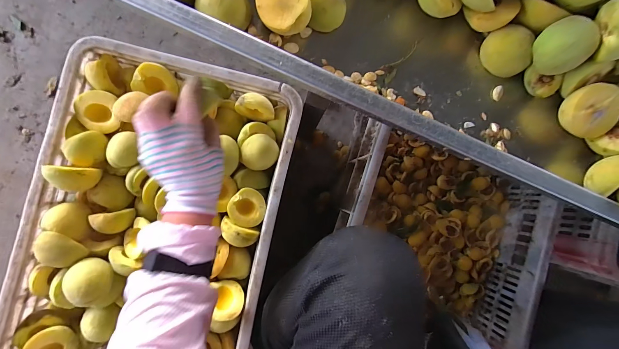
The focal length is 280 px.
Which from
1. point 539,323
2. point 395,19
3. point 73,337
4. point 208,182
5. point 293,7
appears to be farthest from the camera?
point 539,323

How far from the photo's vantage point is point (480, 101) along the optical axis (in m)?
0.37

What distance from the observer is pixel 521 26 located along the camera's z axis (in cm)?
35.3

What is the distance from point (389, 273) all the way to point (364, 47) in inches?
12.20

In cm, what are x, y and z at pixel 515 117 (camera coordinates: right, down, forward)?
(29.5, -8.2, 40.8)

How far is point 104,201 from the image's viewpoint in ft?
1.49

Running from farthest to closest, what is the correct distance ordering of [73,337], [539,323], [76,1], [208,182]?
[76,1] → [539,323] → [73,337] → [208,182]

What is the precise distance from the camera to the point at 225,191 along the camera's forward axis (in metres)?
0.46

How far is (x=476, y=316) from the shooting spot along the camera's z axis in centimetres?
59.4

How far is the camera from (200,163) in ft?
1.05

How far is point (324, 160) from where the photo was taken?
0.73 metres

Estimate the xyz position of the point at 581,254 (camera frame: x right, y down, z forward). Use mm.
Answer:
(529, 156, 554)

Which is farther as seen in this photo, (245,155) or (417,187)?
(417,187)

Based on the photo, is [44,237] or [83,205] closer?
[44,237]

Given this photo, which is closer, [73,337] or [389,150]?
[73,337]

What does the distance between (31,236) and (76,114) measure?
0.19m

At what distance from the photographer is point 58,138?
428mm

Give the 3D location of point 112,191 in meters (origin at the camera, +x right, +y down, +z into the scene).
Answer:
(-0.319, 0.027, 0.460)

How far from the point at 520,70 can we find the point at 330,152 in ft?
1.44

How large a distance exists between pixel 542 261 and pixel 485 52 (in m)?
0.39

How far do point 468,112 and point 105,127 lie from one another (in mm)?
528

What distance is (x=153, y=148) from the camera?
30.7cm

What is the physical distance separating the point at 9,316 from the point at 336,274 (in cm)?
48.5
